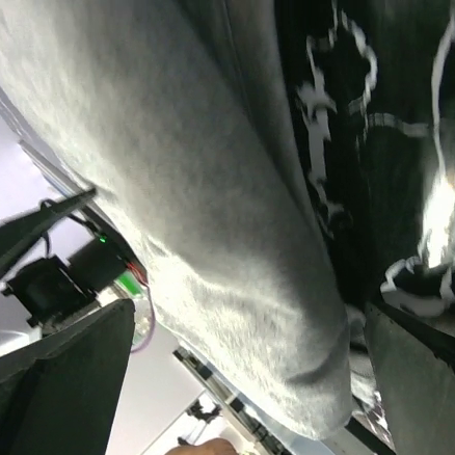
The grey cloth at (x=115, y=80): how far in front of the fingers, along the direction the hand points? Approximately 0.5 inches.
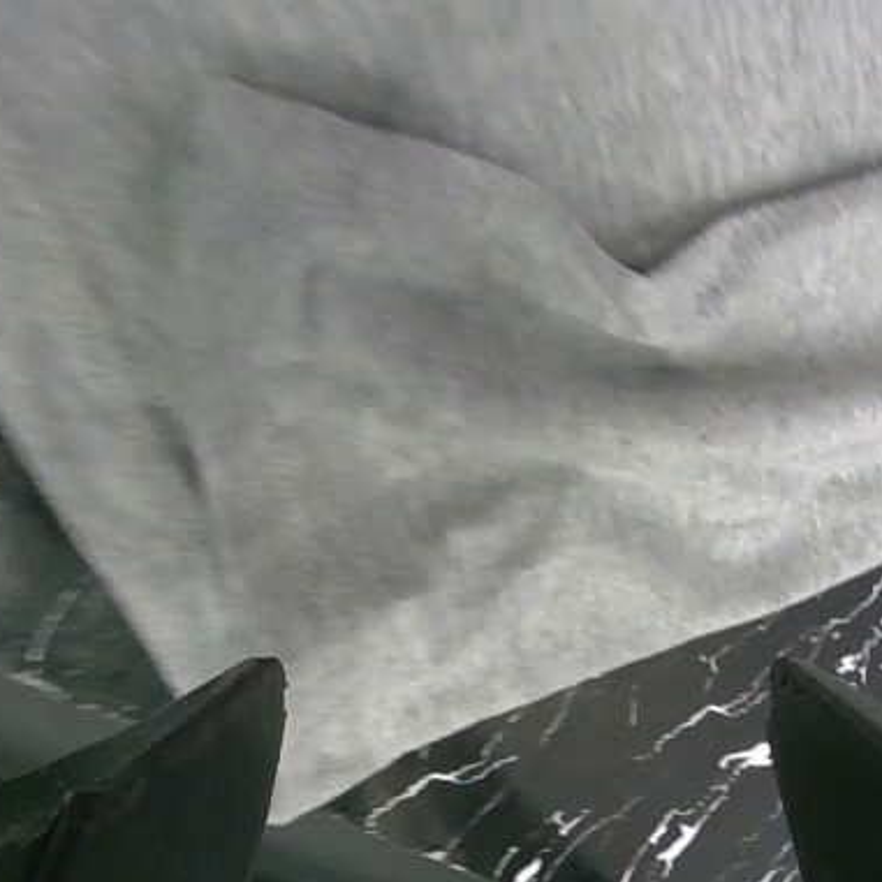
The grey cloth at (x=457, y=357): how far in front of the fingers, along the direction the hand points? Approximately 2.3 inches.
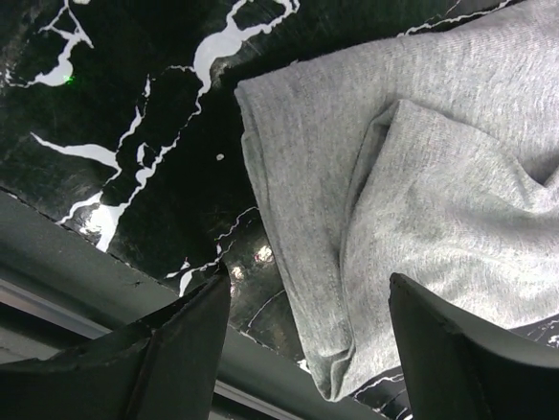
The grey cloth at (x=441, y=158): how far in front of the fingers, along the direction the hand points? Approximately 1.0 inches.
